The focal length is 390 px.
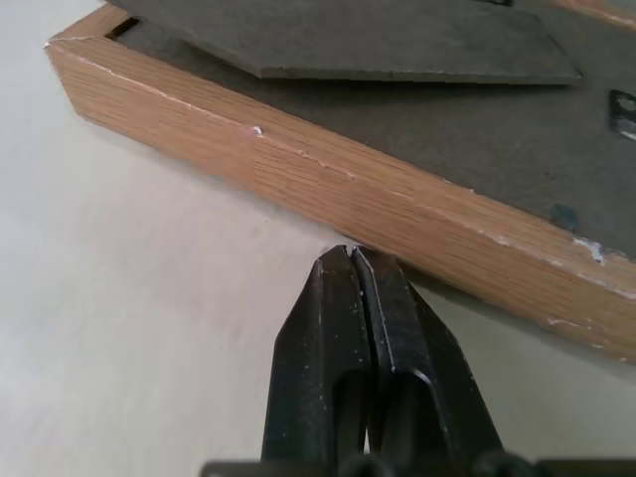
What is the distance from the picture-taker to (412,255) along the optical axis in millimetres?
93

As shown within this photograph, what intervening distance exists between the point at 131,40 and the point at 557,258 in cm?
11.9

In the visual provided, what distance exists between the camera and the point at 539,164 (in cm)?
9.9

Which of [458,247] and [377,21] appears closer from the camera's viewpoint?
[458,247]

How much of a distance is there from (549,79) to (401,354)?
10.4cm

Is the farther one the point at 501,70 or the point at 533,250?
the point at 501,70

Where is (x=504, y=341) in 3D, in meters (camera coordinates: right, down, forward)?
(0.046, 0.025, 0.096)

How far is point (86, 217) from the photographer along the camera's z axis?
0.11 metres

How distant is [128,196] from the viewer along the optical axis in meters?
0.11

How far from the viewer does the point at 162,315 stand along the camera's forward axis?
9.5 centimetres

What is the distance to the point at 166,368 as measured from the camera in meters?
0.09

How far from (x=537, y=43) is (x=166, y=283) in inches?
5.42

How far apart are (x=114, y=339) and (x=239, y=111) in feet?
0.20

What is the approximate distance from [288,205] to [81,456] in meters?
0.07

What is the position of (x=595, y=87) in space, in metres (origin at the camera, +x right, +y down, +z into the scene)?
(0.091, -0.050, 0.127)

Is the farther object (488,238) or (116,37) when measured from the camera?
(116,37)

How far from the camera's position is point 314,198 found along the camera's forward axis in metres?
0.09

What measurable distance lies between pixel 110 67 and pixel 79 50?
0.43 inches

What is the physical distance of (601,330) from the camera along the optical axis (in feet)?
0.28

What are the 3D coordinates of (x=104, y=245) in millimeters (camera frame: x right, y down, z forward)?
(-56, 2, 103)

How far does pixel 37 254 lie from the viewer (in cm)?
10.0
